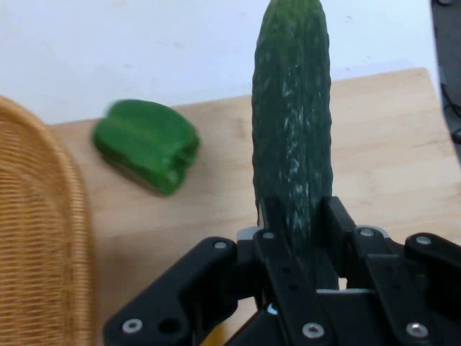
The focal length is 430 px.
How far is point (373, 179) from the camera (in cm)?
39.5
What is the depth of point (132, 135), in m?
0.349
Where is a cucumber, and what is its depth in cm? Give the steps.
Location: (292, 82)
Edges: (253, 145), (330, 143)
Size in pixels = √((330 − 253)² + (145 − 143)²) = 77 px
Physical size ≈ 3.4 cm
Distance = focal length × physical size / size in pixels = 430 × 3.4 / 77 = 19.0 cm
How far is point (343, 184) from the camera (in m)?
0.395
